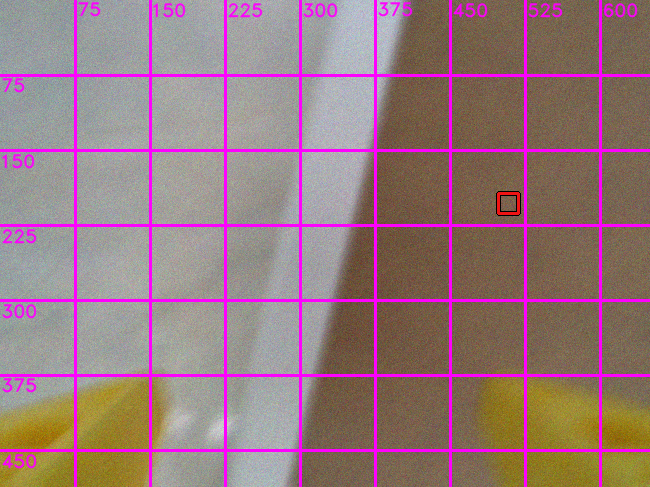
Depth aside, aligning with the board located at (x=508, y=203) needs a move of 7.3 cm right and 1.9 cm up.
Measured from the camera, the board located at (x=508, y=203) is 15.5 cm away.
